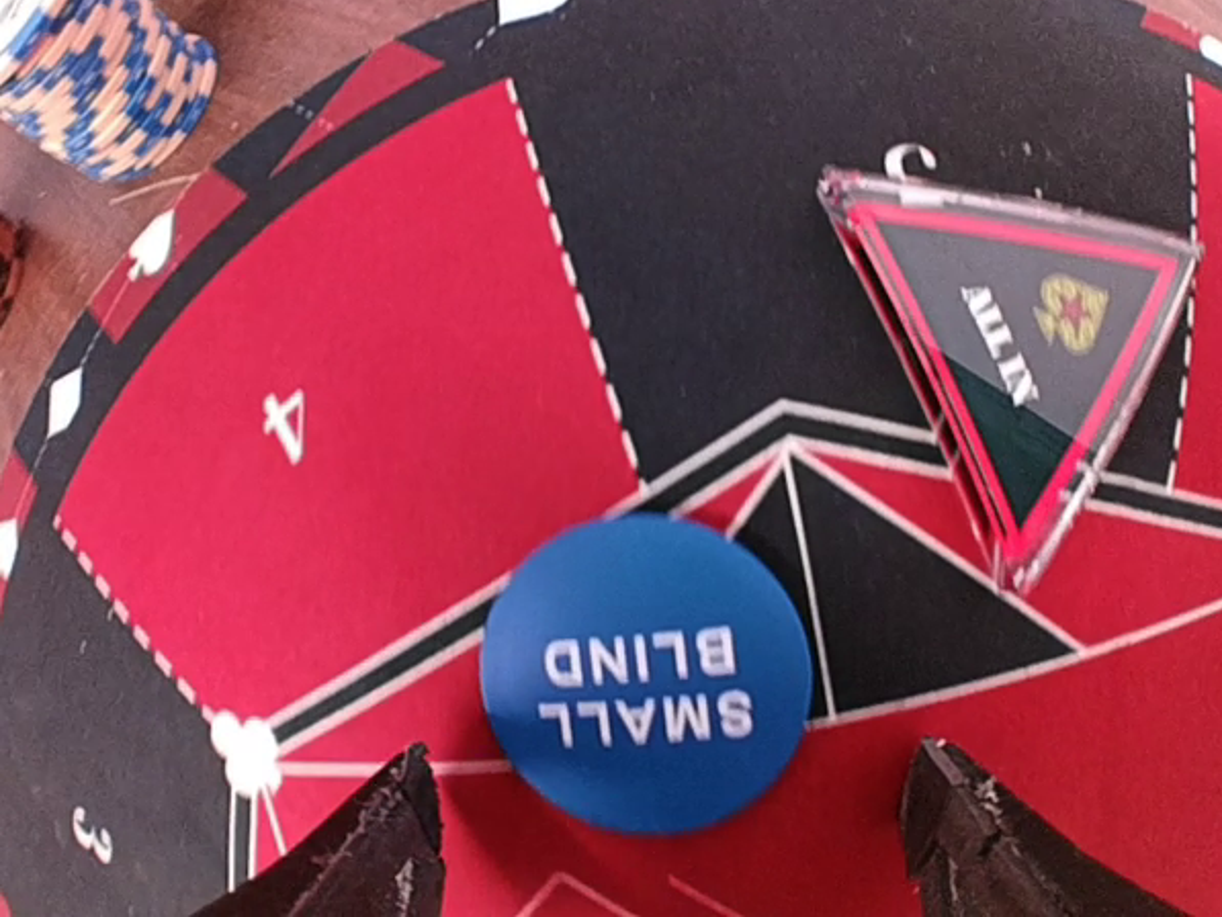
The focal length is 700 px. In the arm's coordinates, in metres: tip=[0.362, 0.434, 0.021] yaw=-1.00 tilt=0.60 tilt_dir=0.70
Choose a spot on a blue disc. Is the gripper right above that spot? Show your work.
Blue disc: at (647, 682)
Spot straight below the gripper: (676, 791)
Gap right in the image ≈ -0.003 m
Gap up in the image ≈ 0.017 m
Image right, in the arm's axes = (cos(yaw), sin(yaw)) = (cos(-1.00), sin(-1.00)) = (0.540, -0.841)
Image up, in the arm's axes = (-sin(yaw), cos(yaw)) = (0.841, 0.540)
Move = gap right · image right + gap up · image up = -0.003 · (0.540, -0.841) + 0.017 · (0.841, 0.540) = (0.013, 0.012) m
Target = tip + move = (0.362, 0.434) + (0.013, 0.012) = (0.375, 0.446) m
Distance to move = √(0.013² + 0.012²) = 0.018 m
Lined up (within 0.02 m)? 0.018 < 0.02, so yes
